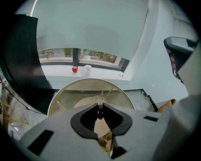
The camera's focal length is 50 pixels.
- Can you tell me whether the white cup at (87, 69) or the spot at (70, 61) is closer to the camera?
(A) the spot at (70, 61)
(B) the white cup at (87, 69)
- (B) the white cup at (87, 69)
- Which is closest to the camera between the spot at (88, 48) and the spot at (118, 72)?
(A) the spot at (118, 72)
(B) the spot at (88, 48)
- (B) the spot at (88, 48)
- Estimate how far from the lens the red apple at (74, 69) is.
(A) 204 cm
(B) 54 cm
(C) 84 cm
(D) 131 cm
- (B) 54 cm
